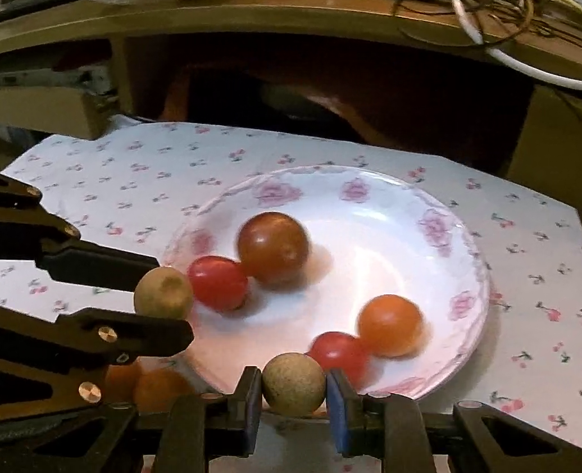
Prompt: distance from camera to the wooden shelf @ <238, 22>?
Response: 31.5 centimeters.

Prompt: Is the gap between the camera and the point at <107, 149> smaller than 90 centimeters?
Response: Yes.

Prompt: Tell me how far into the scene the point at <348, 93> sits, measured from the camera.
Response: 38.6 centimeters.

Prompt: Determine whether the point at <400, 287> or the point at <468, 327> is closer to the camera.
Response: The point at <468, 327>.

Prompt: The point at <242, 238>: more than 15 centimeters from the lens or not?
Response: Yes.

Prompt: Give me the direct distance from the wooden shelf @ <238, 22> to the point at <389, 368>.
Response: 28.8 centimeters.

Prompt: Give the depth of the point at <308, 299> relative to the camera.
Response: 23.9 centimeters.

